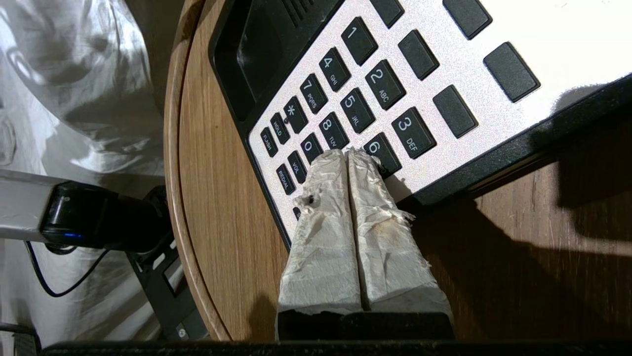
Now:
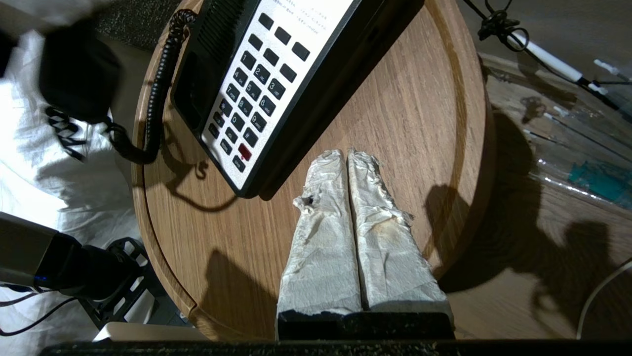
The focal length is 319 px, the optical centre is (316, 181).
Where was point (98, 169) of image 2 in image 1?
[135, 112]
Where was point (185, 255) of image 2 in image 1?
[223, 278]
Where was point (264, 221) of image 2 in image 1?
hidden
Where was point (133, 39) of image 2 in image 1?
out of view
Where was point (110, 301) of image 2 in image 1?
[150, 256]
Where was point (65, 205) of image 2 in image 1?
[101, 148]
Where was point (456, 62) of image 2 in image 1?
out of view
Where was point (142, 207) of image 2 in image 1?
[174, 194]
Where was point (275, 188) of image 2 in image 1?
hidden
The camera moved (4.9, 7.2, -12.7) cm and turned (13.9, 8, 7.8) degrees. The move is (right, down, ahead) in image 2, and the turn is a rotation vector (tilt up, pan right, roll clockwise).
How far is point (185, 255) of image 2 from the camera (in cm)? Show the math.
In image 1: (223, 278)
Lens distortion: small
Corrected for the turn = (223, 278) rotated by (-13.9, -8, -7.8) degrees = (180, 398)
Disparity in y = 398 − 255 = 143 px
Pixels from centre = 398 − 181 = 217 px
Depth = (focal length × move down − pixels from centre × move ahead) ÷ disparity = (319 × 7.2 − 217 × (-12.7)) ÷ 143 = (2296.8 − (-2755.9)) ÷ 143 = 5052.7 ÷ 143 = 35.3 cm
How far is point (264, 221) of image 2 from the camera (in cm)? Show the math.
In image 1: hidden, so can't triangulate
Depth ≈ 28.9 cm
